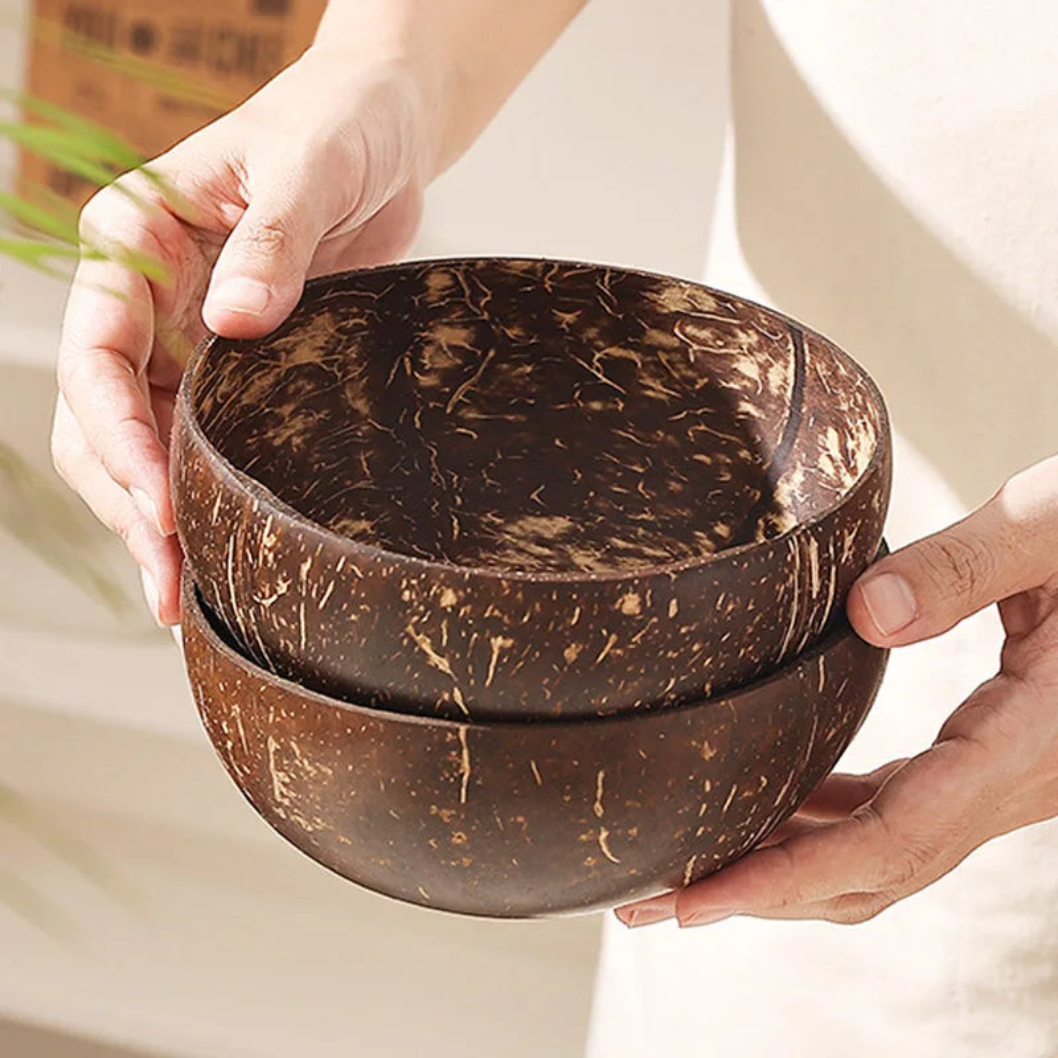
Question: What's the camera's distance to the lower coconut bowl at <527, 778>? Use millimetres.
Answer: 462

